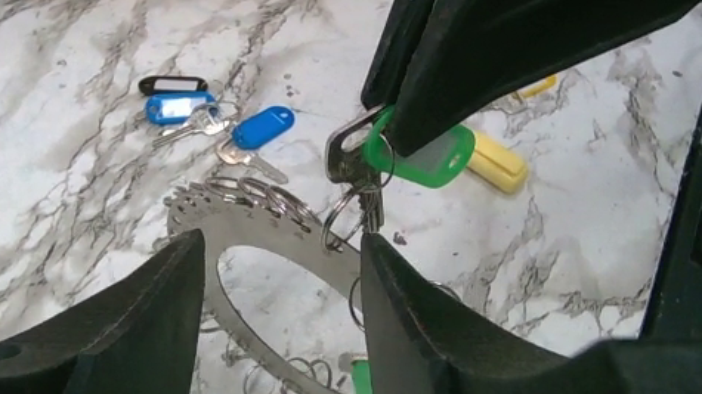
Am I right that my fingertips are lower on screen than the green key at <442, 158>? Yes.
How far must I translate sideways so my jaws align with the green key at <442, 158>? About 4.7 cm to the right, I think.
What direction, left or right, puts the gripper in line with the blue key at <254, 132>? The blue key at <254, 132>? left.
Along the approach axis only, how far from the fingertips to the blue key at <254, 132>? 18.8 cm from the fingertips.
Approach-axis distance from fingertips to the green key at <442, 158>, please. Around 3.4 cm to go.
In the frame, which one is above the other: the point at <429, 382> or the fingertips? The fingertips appear above the point at <429, 382> in the frame.
